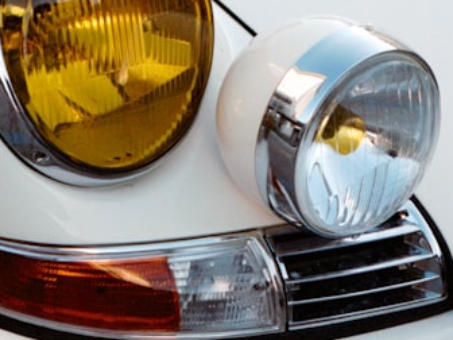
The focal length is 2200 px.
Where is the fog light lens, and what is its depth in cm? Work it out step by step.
Position in the image: (329, 123)
Edges: (227, 77), (424, 169)
Apparent span = √((424 - 227)² + (169 - 77)²) = 217 px
Actual span ≈ 15.2 cm
Distance = focal length · actual span / apparent span = 2200 · 15.2 / 217 = 154.1 cm
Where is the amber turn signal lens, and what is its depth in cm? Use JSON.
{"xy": [95, 279], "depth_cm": 153.0}
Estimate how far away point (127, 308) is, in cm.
153.8
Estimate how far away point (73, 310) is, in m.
1.543
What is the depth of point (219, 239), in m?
1.547
